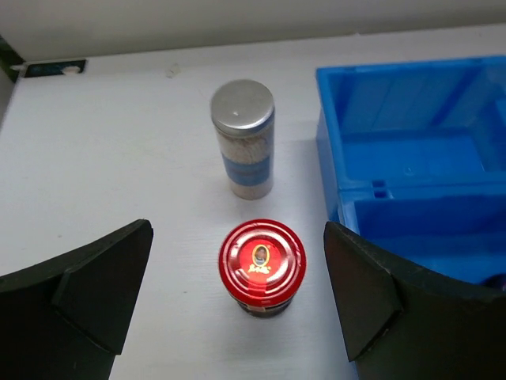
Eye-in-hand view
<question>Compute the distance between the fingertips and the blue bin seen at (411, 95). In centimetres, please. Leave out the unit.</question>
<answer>32.4</answer>
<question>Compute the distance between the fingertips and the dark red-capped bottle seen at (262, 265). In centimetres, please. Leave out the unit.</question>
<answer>8.8</answer>
